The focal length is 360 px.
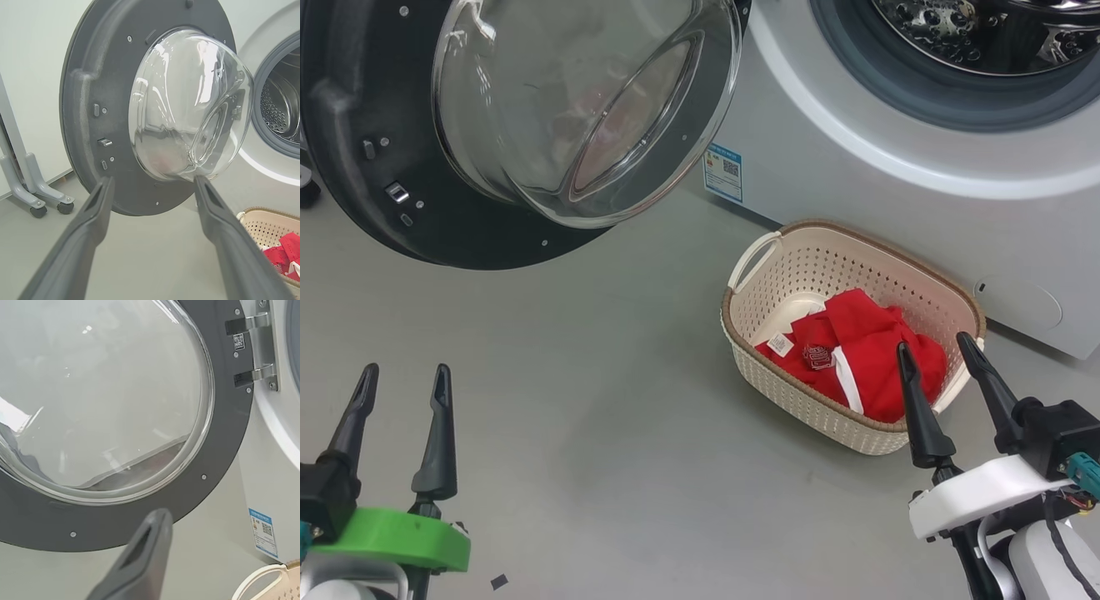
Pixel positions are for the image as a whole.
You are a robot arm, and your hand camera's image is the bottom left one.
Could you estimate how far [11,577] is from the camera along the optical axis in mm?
965

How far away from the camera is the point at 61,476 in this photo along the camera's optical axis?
432mm

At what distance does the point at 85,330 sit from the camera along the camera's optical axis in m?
0.422

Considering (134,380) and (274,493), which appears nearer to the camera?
(134,380)

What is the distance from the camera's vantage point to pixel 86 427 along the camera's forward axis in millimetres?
442

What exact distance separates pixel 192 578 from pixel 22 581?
0.444m

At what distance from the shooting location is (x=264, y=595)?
480 mm

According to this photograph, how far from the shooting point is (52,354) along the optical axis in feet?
1.378

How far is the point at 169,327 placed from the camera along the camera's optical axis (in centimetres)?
43.9

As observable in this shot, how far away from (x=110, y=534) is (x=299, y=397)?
330 mm

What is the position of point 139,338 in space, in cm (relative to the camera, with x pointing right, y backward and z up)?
(-1.1, -43.8, 12.3)

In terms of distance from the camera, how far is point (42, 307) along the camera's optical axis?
0.409m

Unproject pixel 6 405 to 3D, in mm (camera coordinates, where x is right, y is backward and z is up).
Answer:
(-144, -413, 43)

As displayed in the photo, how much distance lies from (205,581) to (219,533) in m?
0.183

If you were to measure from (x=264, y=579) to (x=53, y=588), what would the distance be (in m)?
0.556

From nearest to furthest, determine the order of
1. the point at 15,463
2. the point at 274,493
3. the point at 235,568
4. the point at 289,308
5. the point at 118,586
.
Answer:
the point at 118,586, the point at 15,463, the point at 289,308, the point at 274,493, the point at 235,568

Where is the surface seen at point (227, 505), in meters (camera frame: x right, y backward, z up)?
(0.216, -1.017, -0.155)

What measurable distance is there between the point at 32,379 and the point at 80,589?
0.559m

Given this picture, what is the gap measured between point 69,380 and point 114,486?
5.00 inches

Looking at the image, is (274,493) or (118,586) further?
(274,493)

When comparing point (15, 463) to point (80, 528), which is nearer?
point (15, 463)

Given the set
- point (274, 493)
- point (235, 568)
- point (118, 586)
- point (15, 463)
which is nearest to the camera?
point (118, 586)

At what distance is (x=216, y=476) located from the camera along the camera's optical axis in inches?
20.75
